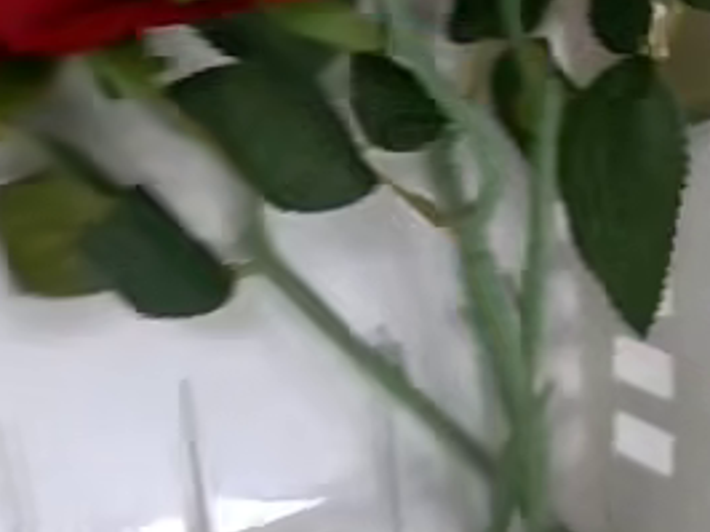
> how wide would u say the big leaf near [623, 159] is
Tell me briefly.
The big leaf near [623, 159]: about 1in.
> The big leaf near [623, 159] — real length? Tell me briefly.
2in.
